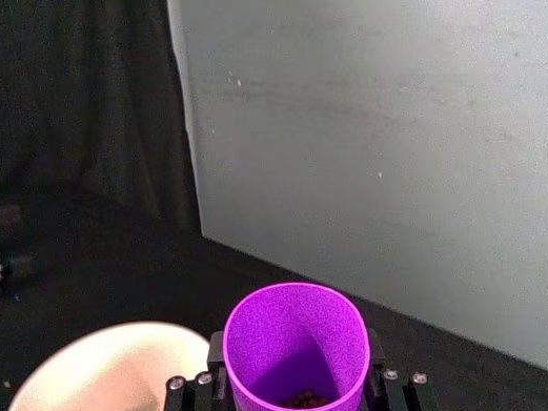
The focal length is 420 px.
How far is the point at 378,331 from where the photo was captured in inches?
16.77

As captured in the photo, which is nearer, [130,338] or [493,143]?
[130,338]

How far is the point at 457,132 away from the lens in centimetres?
62.9

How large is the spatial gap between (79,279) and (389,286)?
546mm

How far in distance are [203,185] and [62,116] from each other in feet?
1.15

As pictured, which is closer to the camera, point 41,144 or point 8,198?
point 8,198

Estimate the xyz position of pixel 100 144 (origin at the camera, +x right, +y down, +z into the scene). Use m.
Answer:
(-0.376, -0.133, 0.884)

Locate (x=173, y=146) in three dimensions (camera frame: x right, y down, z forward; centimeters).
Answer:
(-23.0, -13.4, 93.4)

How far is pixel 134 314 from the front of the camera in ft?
1.52

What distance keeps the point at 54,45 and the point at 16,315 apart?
21.67 inches

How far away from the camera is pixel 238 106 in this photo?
0.87 m

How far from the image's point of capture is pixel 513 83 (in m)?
0.56

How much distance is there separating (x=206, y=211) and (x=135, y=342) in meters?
0.73

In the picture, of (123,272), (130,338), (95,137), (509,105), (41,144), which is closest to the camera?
(130,338)

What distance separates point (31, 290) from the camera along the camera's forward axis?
1.629 feet

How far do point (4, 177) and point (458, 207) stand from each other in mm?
833

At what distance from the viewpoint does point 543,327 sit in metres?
0.65

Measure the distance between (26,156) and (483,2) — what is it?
2.739ft

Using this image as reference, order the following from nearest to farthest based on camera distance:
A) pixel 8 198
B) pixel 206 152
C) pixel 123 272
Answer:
pixel 123 272 → pixel 8 198 → pixel 206 152

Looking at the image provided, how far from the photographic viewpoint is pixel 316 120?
0.77 meters

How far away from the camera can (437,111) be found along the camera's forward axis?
0.64 meters

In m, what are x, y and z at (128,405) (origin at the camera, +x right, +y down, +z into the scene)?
(-0.116, 0.160, 0.331)

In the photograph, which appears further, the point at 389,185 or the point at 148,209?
the point at 148,209
